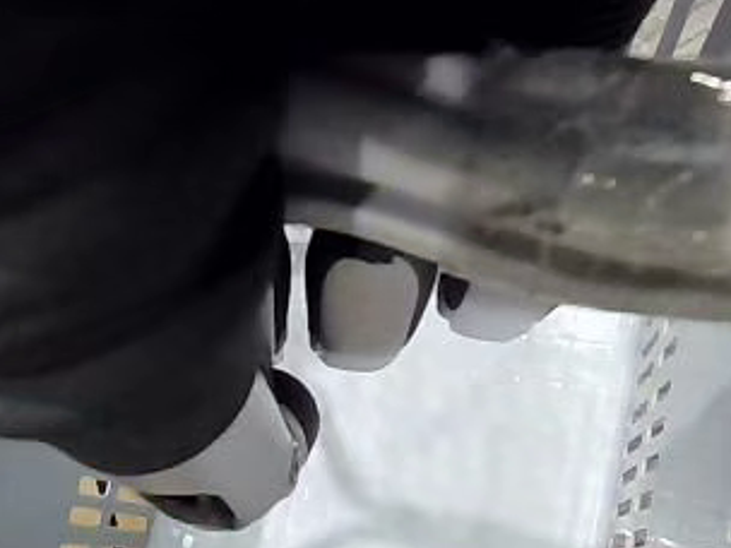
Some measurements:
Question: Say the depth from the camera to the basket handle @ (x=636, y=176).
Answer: 2.3 in

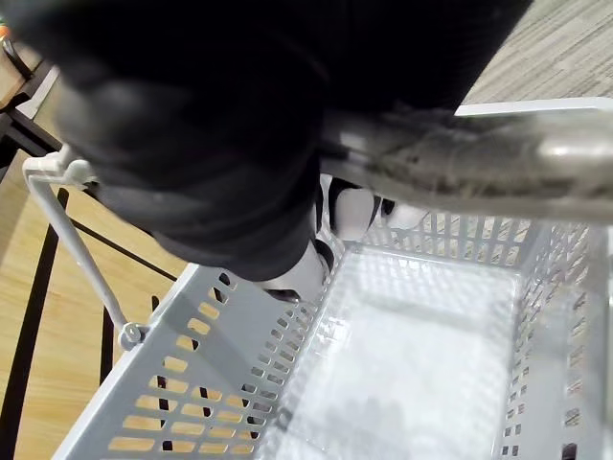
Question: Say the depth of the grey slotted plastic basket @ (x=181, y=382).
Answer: 8.6 in

